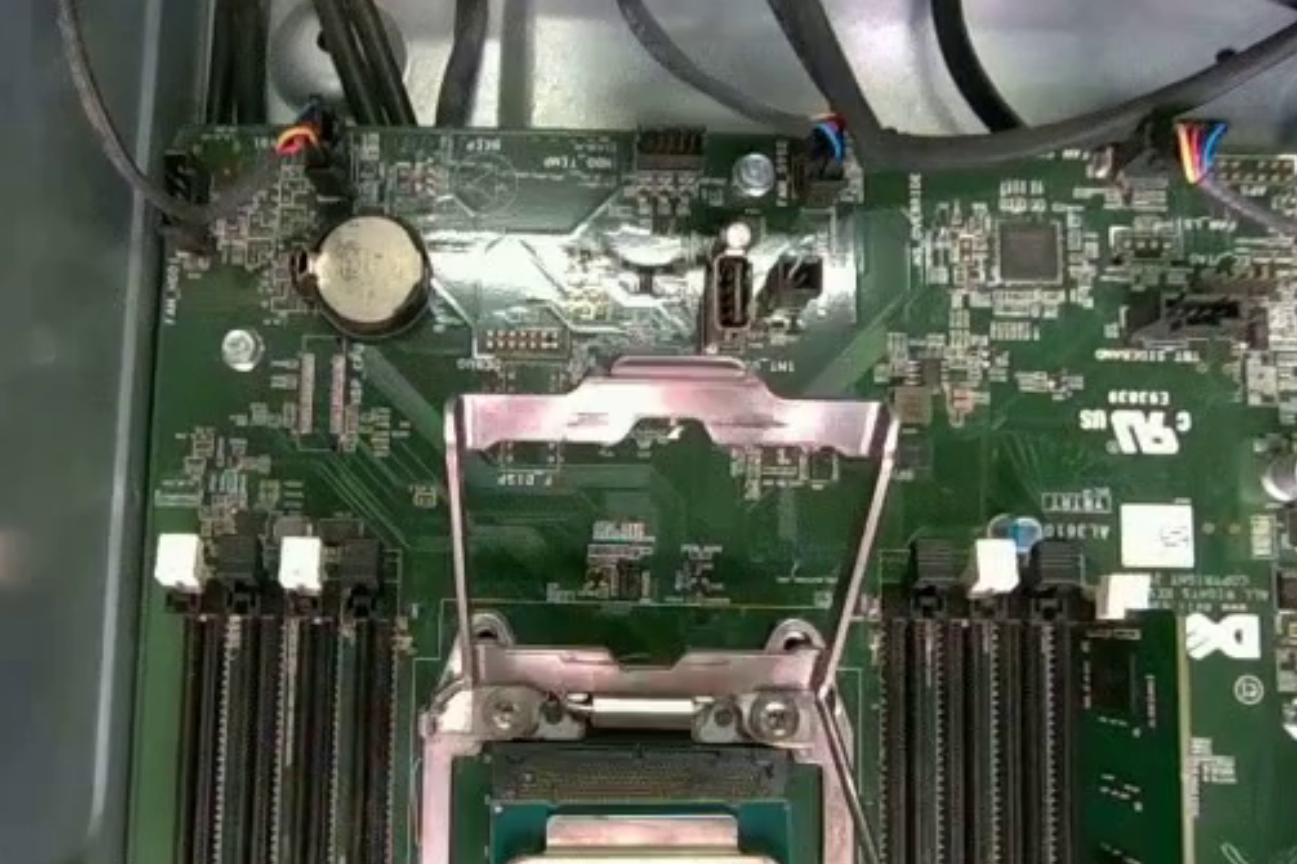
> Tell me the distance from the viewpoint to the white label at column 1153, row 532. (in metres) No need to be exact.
~0.19 m
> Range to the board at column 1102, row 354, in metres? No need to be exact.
~0.19 m
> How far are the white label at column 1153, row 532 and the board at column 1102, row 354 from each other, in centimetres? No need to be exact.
~3 cm
